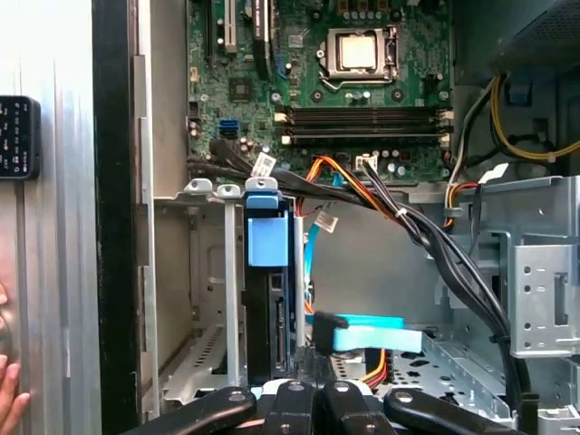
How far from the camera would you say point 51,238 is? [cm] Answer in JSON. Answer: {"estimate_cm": 34.9}
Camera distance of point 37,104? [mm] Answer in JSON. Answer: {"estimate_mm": 340}
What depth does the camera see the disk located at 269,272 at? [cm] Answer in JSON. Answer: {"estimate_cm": 19.8}
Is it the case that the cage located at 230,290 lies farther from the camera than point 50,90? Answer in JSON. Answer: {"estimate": false}
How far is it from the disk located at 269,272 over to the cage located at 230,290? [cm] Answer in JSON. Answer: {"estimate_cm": 2.4}
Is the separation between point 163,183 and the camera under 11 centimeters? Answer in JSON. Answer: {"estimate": false}
